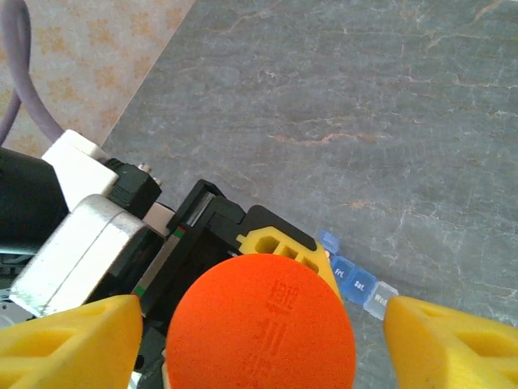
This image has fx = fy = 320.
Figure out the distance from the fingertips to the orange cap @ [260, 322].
Approx. 0.012 metres
